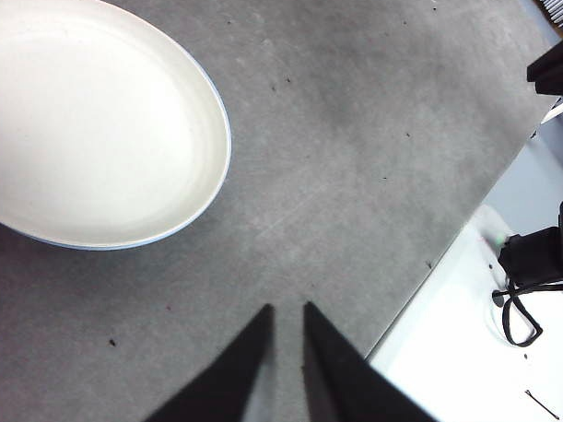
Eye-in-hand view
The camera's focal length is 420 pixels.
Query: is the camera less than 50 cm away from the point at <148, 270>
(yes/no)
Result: yes
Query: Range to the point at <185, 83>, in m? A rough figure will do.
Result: Maybe 0.33 m.
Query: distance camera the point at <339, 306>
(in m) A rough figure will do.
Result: Estimated at 0.38 m.
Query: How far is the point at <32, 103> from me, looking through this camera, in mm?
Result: Looks like 283 mm.
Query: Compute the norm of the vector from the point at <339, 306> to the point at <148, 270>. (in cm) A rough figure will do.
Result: roughly 17 cm
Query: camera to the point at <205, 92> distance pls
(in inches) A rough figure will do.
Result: Somewhere near 13 in.
